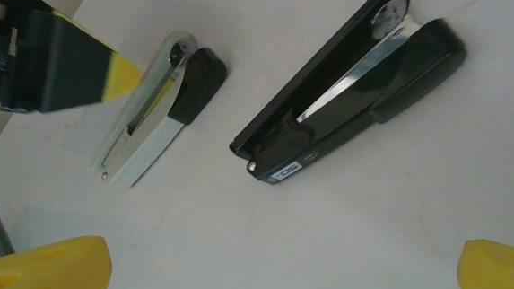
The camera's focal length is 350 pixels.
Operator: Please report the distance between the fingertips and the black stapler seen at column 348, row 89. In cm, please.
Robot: about 13.7cm
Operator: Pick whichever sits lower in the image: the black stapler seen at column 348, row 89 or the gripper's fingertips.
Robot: the gripper's fingertips
